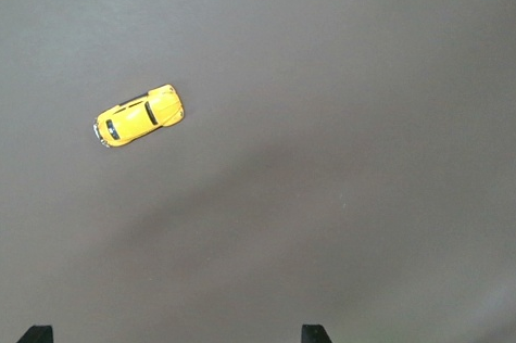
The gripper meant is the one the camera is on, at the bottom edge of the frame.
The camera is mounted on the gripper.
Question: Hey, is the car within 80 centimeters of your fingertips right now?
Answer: Yes.

